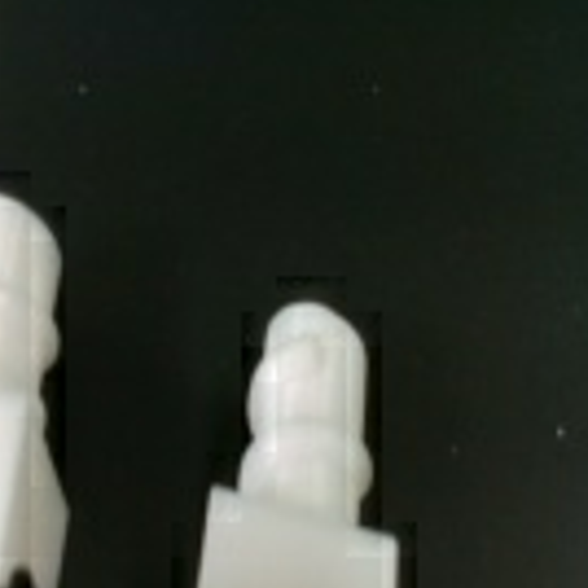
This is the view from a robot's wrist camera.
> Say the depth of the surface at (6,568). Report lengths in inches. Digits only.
4.3
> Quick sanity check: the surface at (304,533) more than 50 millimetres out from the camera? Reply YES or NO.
YES
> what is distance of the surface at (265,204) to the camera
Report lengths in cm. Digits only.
16.6
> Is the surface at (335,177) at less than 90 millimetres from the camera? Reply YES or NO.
NO
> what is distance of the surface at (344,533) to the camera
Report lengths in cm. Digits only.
11.0
